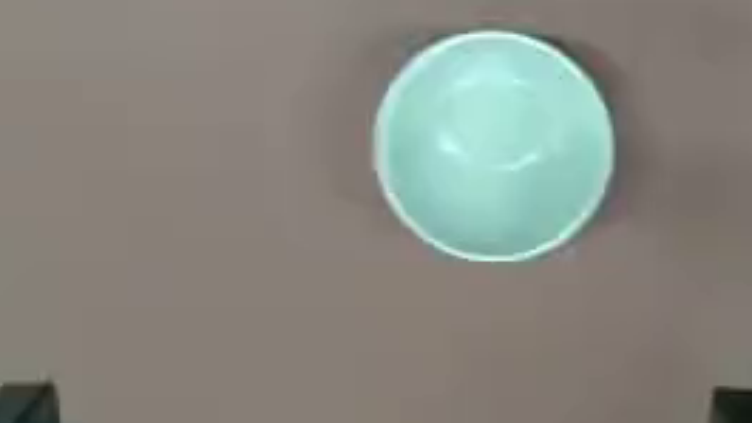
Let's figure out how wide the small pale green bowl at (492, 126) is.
About 0.125 metres.
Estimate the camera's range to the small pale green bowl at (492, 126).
About 0.602 metres.
